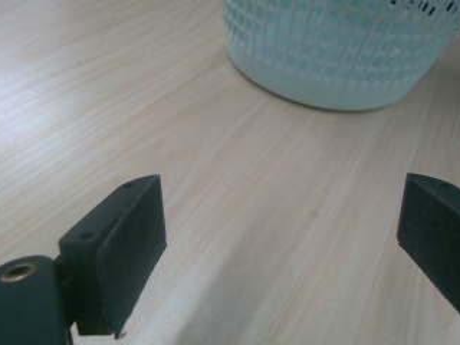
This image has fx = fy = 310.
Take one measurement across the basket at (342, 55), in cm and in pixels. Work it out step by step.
Real size ≈ 16.3 cm
Edges: (229, 55), (439, 55)
Apparent size = 439 - 229 = 210 px
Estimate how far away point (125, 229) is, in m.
0.073
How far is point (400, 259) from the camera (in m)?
0.176
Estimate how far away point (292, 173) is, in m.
0.208
